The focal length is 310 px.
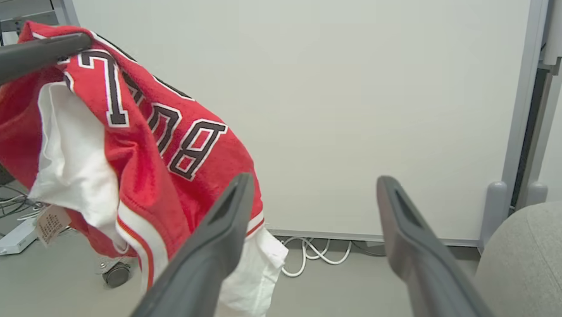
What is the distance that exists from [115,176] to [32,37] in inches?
4.04

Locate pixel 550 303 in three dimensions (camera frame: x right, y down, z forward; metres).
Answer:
(0.265, 0.143, 0.266)

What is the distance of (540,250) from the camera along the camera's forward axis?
320mm

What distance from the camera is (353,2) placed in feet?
1.944

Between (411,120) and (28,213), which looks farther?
(28,213)

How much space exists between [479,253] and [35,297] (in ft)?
3.887

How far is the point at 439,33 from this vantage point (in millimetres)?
565

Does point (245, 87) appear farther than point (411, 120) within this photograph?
Yes

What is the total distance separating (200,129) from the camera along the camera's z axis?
9.96 inches

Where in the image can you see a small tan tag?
(50, 224)

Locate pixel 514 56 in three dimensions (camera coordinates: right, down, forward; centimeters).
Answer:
(44.2, -19.5, 53.8)

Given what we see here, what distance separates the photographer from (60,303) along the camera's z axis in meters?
0.848

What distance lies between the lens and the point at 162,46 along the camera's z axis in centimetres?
75.4

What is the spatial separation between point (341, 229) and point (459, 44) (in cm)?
51.3

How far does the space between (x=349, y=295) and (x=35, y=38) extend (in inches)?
28.67

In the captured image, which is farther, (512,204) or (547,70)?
(512,204)

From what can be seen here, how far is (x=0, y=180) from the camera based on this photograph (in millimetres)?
1625

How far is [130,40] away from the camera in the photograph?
2.531ft
